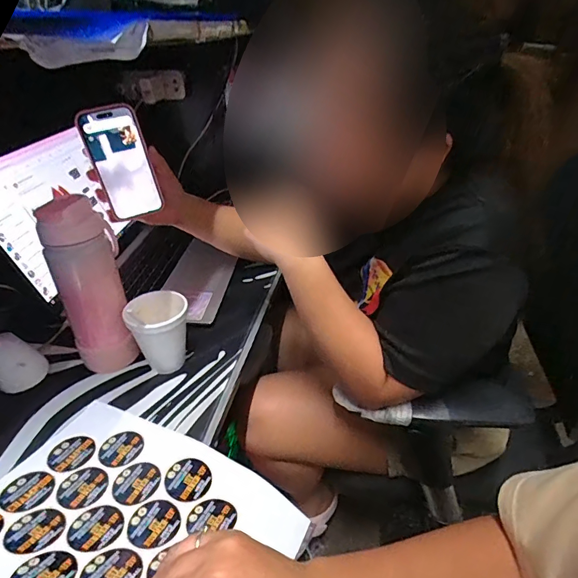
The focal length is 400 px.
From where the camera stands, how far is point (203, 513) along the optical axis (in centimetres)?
38.1

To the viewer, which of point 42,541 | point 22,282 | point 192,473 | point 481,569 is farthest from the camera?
point 22,282

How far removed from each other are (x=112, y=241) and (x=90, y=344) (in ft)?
0.433

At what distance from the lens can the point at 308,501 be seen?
2.891 feet

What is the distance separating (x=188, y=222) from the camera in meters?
0.628

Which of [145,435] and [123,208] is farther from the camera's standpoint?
[123,208]

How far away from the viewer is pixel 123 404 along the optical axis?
19.46 inches

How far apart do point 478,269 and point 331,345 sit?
0.614 feet

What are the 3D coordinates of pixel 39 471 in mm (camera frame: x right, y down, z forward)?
(-254, 186, 412)

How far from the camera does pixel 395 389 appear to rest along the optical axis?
48.2cm

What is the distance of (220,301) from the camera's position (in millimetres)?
652

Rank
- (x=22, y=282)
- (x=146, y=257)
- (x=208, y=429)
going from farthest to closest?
(x=146, y=257), (x=22, y=282), (x=208, y=429)

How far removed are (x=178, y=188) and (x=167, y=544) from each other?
1.468 ft

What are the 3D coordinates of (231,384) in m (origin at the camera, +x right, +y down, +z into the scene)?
(-0.075, 0.123, 0.521)

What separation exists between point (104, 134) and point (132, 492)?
427 millimetres

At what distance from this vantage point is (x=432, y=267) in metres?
0.443

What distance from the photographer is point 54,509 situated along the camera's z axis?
1.231 ft

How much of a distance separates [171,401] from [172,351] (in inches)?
2.52

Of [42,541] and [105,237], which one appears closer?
[42,541]

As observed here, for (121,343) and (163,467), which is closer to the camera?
(163,467)

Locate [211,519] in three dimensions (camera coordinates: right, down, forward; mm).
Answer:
(-72, 214, 375)

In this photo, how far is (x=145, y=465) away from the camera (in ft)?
1.376

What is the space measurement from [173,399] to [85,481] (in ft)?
0.413
